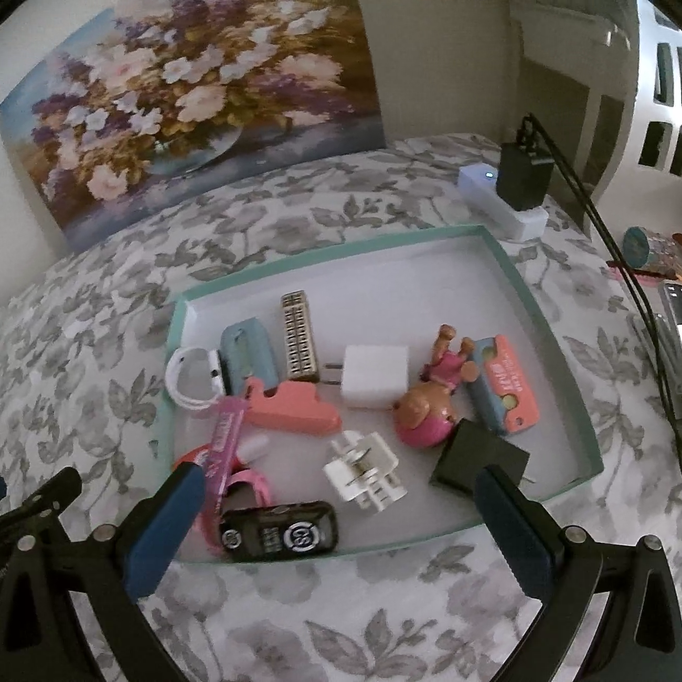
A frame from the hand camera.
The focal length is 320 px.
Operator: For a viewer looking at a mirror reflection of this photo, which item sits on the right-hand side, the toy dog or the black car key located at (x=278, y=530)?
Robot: the black car key
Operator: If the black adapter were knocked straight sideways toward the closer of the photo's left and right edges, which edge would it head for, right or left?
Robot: right
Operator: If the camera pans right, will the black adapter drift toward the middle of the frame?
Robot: yes
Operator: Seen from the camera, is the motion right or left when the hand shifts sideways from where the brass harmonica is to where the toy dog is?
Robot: right
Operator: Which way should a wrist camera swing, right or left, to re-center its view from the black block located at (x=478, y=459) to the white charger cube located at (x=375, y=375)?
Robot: left
